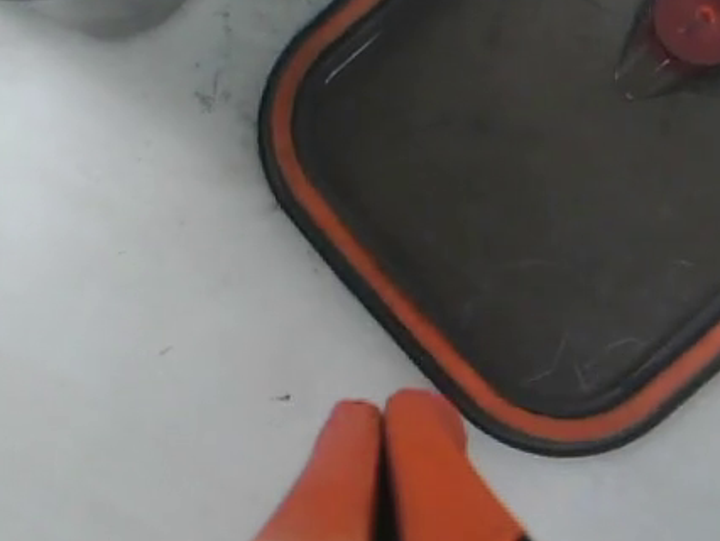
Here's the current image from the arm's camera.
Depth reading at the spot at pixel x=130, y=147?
0.260 m.
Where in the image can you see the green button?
Green button not found.
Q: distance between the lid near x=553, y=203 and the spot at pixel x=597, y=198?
0.013 m.
